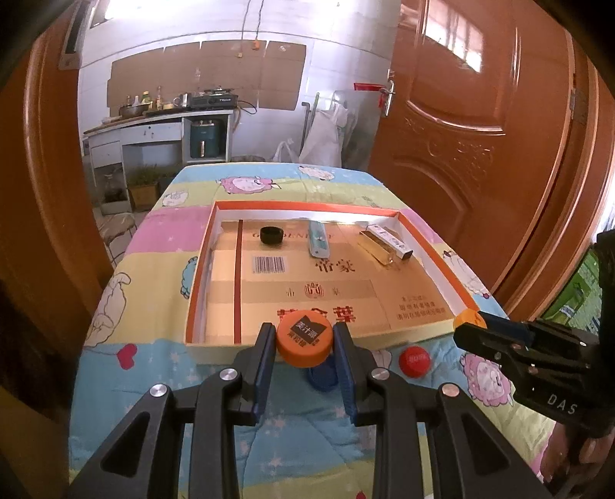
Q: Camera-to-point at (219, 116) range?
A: approximately 129.3 cm
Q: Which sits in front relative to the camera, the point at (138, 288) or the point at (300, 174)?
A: the point at (138, 288)
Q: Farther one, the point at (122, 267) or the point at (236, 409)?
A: the point at (122, 267)
